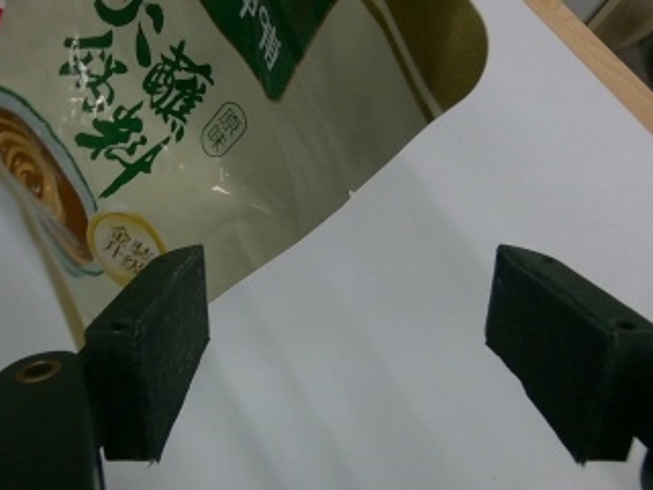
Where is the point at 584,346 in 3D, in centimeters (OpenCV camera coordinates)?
(4.2, 1.6, 7.3)

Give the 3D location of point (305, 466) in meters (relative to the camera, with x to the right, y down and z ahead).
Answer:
(-0.009, 0.088, 0.176)

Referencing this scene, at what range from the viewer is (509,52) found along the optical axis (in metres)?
0.339

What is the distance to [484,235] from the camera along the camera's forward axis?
253 mm

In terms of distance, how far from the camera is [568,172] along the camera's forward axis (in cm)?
29.5

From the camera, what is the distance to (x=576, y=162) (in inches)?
11.89

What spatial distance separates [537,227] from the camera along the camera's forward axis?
0.873ft

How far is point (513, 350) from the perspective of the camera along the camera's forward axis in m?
0.091

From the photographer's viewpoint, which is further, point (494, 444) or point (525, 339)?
point (494, 444)

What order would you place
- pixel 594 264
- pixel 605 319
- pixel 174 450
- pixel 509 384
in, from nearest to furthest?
pixel 605 319 < pixel 174 450 < pixel 509 384 < pixel 594 264

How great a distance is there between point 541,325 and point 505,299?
0.012 metres

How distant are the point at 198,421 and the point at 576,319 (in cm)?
14.6

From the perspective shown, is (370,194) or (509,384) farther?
(370,194)

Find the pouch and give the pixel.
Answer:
(186, 123)

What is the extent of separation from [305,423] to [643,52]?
1.999m

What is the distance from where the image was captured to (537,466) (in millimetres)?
202

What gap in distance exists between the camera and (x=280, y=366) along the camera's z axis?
0.191m

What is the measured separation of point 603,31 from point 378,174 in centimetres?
146.5
